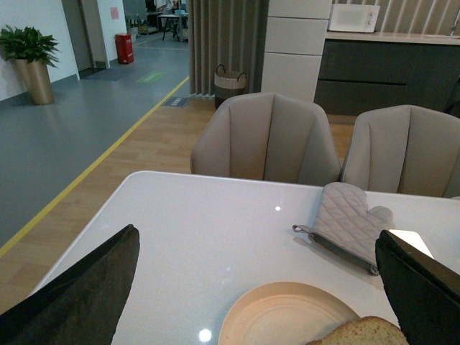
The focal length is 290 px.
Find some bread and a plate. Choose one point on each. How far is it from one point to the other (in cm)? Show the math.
Bread: pixel (366, 331), depth: about 38.3 cm
Plate: pixel (281, 316), depth: about 45.0 cm
Offset across the image: about 10.4 cm
Depth offset = 45.0 - 38.3 = 6.7 cm
Straight-line distance = sqrt(offset across the image^2 + depth offset^2) = sqrt(10.4^2 + 6.7^2) = 12.4 cm
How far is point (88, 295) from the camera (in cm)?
7.1
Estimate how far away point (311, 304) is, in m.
0.46
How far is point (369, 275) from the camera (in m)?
0.52
